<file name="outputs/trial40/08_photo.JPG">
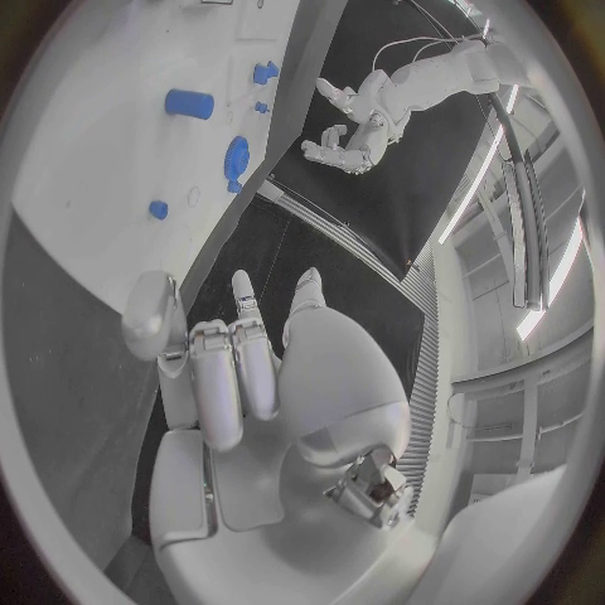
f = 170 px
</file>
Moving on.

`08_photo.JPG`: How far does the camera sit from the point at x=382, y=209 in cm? 92.7
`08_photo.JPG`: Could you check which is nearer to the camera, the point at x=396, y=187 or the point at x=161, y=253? point at x=161, y=253
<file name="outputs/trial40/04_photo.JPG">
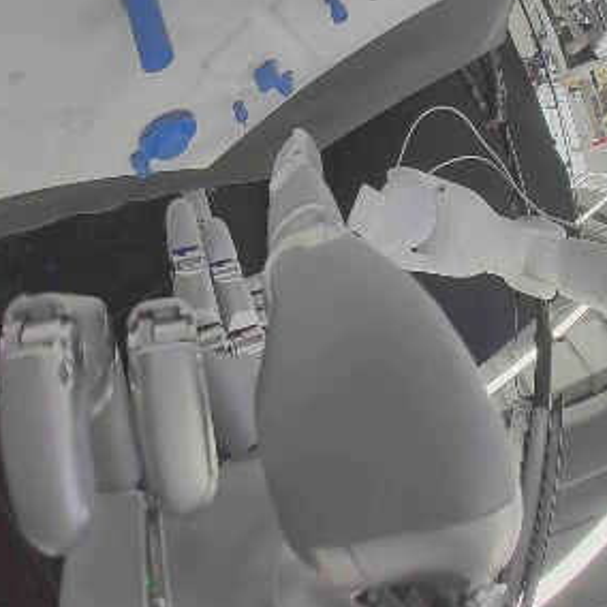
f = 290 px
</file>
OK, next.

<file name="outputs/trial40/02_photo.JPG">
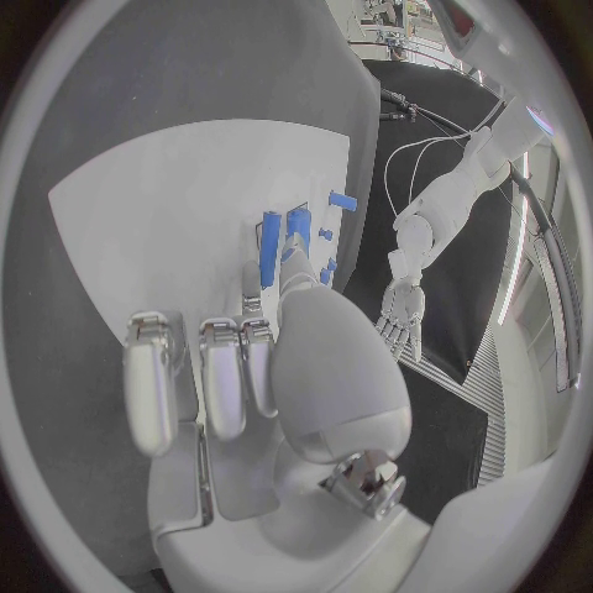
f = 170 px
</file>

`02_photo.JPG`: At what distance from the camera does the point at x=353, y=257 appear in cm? 68.0
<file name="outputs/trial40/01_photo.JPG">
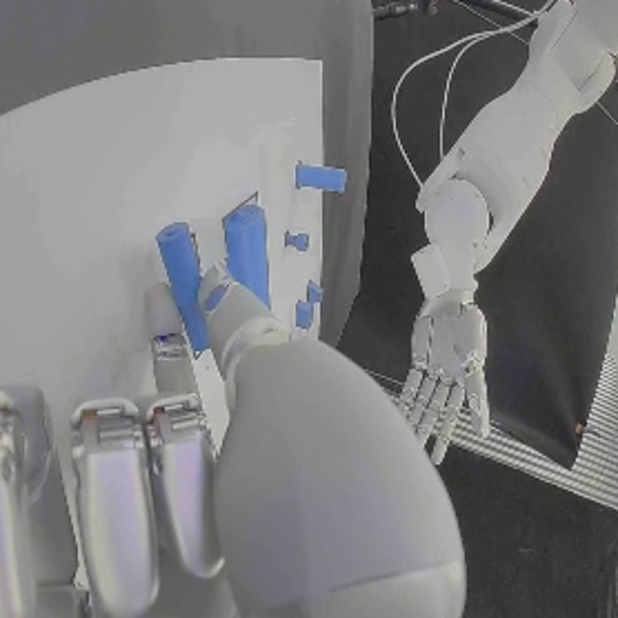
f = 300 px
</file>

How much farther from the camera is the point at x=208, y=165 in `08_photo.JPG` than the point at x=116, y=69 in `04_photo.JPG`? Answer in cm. 3.9
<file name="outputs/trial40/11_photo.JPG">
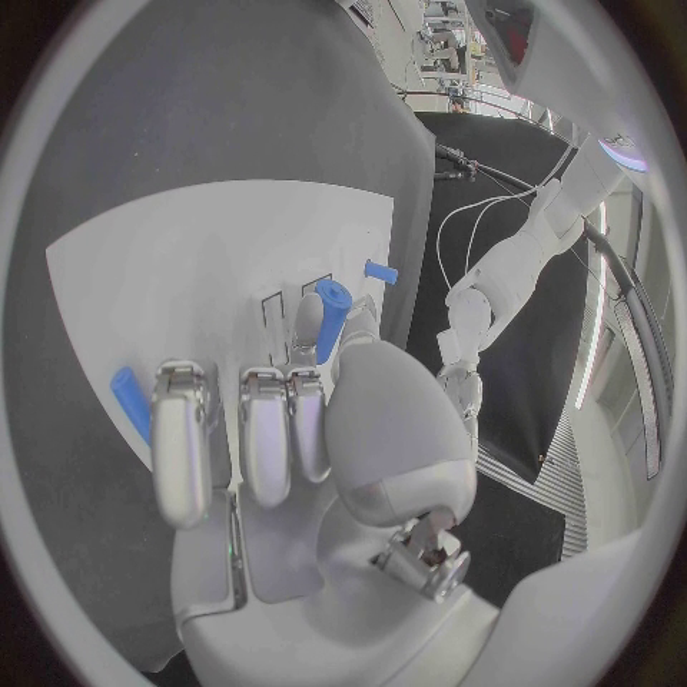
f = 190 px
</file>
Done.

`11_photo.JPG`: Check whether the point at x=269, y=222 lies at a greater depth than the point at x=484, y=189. no
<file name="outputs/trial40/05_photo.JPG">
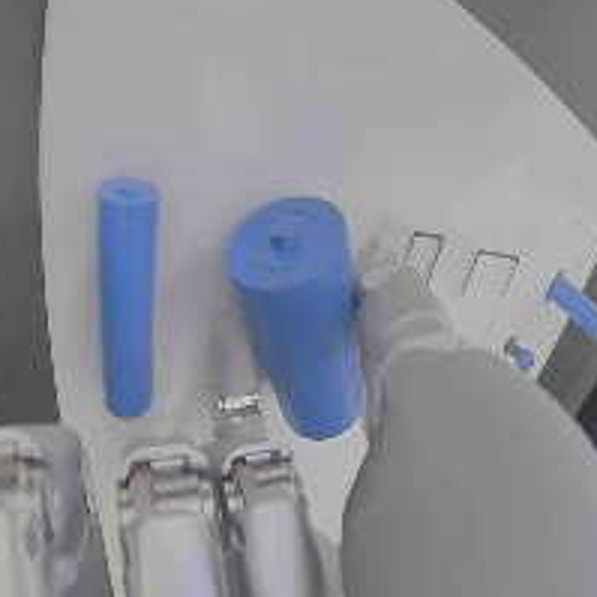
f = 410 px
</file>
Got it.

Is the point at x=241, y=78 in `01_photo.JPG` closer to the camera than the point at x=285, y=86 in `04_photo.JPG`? yes
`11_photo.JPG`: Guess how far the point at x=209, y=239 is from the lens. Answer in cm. 9.4
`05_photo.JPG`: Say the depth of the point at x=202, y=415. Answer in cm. 13.8
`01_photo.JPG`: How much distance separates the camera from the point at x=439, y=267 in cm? 33.3
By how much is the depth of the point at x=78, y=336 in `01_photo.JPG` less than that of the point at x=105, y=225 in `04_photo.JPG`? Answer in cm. 61.9
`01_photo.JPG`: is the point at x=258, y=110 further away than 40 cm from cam no
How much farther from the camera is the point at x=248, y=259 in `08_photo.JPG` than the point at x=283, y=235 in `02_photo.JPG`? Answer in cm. 66.7
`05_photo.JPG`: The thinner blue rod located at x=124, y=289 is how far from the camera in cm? 9.0
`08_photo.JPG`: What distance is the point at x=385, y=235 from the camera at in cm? 104.5
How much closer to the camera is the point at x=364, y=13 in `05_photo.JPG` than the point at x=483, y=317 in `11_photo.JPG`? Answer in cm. 15.2
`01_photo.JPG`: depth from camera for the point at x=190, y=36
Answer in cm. 12.9
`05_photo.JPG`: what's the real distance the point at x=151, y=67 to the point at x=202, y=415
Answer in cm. 9.1
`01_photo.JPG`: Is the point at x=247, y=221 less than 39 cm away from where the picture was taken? yes
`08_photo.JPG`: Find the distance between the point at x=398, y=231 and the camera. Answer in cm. 98.4
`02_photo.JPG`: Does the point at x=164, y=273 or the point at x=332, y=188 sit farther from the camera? point at x=332, y=188
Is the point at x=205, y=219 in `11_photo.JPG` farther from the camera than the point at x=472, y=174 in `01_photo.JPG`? no
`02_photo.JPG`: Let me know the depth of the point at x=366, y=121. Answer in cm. 32.8
